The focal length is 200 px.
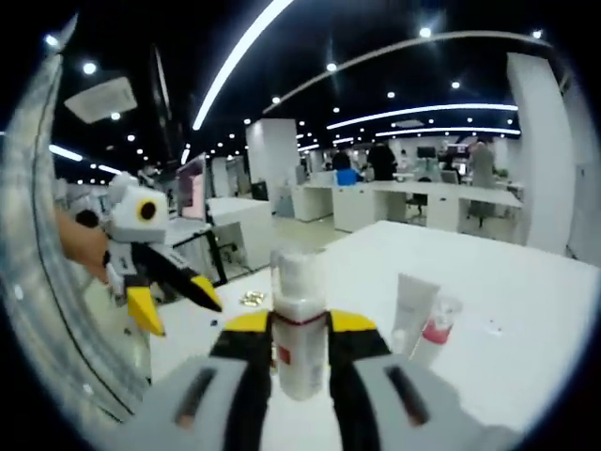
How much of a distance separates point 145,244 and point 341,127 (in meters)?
6.513

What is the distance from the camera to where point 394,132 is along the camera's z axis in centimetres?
538.6

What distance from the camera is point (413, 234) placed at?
32.22 inches

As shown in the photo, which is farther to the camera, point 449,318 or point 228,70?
point 228,70

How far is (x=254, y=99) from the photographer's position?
3.509 meters

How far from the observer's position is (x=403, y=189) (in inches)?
91.76

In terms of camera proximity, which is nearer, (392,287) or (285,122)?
(392,287)

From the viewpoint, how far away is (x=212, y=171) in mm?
5367

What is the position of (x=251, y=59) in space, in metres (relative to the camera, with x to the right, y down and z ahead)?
(-0.732, -2.429, 2.084)

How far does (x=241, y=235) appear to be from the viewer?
205.8 centimetres

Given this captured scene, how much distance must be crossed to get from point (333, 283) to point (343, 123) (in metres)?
5.910

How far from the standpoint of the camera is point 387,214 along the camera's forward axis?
9.566 feet

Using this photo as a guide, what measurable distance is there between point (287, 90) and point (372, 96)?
200.0cm

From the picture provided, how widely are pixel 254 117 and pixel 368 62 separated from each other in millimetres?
3262

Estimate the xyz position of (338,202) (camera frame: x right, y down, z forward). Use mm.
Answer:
(614, -355, 3169)

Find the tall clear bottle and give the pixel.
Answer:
(299, 324)

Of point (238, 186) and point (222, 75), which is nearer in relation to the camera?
point (222, 75)

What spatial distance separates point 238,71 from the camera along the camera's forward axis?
92.66 inches
